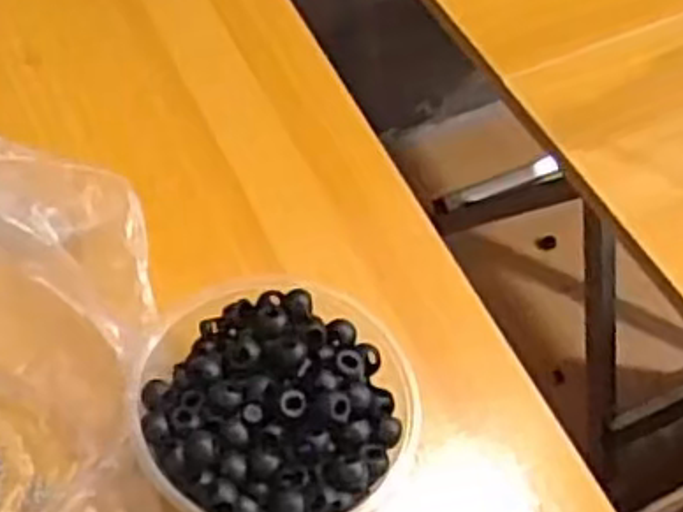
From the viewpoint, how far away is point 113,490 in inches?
20.66

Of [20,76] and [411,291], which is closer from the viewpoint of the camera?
[411,291]

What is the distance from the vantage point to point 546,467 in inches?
22.11

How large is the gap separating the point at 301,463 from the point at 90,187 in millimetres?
212

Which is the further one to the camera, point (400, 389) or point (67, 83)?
point (67, 83)

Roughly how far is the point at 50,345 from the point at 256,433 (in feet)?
0.47

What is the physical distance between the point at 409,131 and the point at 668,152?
61.4 centimetres

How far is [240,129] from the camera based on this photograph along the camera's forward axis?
0.67 metres

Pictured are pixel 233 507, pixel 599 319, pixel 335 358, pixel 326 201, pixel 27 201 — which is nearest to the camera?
pixel 233 507

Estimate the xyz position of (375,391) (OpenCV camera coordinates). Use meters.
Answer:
(0.017, 0.070, 0.533)

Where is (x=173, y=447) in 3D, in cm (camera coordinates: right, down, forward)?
(-8.2, 9.4, 49.3)

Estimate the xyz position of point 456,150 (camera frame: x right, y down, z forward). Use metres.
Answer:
(0.137, -0.127, 1.263)

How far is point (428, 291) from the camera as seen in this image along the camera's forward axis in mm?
613

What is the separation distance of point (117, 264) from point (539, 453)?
10.30 inches

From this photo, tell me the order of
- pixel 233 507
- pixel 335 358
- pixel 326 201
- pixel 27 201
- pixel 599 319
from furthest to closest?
pixel 599 319 → pixel 326 201 → pixel 27 201 → pixel 335 358 → pixel 233 507

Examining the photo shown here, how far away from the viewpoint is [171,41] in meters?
0.71

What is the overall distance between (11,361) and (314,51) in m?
0.31

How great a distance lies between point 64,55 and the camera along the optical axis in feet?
2.27

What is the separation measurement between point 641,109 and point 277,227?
28.6 cm

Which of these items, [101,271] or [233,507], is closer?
[233,507]

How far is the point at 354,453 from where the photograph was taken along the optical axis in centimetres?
50.5

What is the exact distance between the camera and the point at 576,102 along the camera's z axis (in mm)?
757

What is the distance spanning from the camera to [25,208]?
0.58 m
